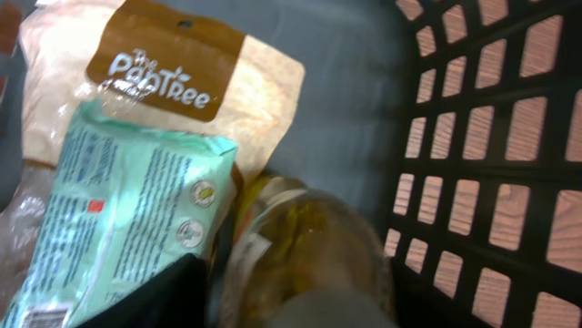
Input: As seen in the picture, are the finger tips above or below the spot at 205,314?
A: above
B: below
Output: A
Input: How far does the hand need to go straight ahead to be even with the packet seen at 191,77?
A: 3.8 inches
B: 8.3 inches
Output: A
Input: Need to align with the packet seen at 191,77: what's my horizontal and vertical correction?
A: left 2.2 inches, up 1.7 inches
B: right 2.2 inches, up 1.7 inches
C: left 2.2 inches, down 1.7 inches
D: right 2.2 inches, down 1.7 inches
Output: A
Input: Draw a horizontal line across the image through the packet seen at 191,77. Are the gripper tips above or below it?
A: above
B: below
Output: B
